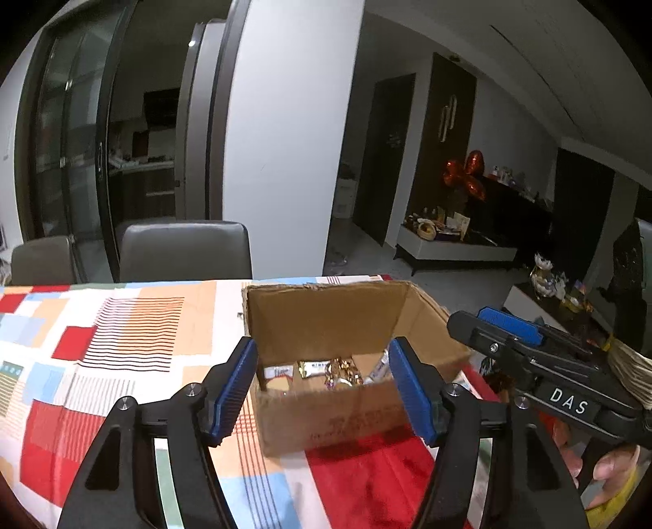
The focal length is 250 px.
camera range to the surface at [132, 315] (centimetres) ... 39.6
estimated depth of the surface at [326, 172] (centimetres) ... 125.4
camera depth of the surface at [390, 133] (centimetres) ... 256.0
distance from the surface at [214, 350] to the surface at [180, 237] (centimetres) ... 34.8
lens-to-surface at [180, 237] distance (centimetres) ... 56.2
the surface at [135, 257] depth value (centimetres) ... 52.2
